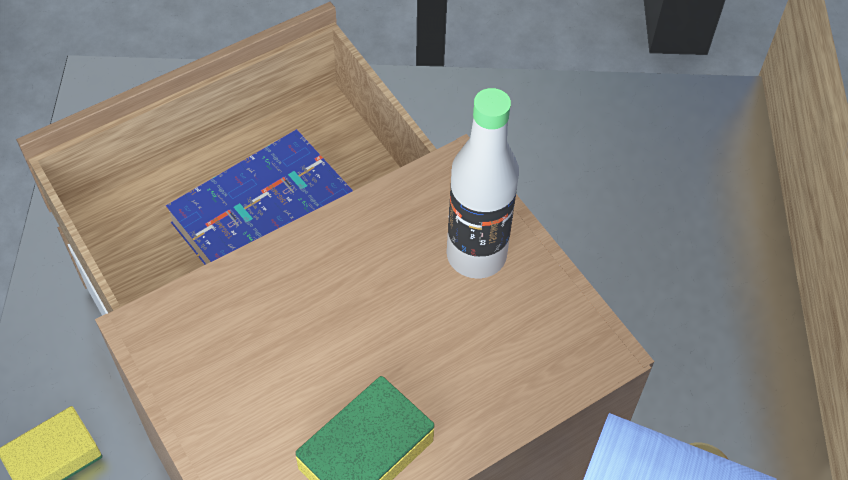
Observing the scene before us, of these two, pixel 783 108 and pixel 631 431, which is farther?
pixel 783 108

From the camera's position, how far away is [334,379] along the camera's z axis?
3.511ft

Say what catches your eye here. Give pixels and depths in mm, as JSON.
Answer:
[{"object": "sponge", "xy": [368, 438], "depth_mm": 1001}]

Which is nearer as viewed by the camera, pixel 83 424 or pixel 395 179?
pixel 395 179

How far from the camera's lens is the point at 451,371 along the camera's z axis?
3.533ft

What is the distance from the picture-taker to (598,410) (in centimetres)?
108.9

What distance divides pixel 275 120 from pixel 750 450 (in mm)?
686

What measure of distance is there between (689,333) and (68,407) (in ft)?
2.455

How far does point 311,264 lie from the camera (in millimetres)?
1137

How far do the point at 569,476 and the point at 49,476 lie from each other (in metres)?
0.574

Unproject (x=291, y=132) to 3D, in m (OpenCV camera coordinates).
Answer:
(-0.155, -0.126, 1.357)

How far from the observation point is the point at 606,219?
1529mm

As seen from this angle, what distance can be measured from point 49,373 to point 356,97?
0.496 m

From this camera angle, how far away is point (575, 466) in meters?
1.197

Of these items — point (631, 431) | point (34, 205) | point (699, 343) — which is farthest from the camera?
point (34, 205)

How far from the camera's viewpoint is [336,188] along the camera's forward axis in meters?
1.315

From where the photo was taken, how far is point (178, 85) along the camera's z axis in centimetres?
129.5

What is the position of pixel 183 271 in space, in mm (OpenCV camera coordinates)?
(-267, 35, 1292)
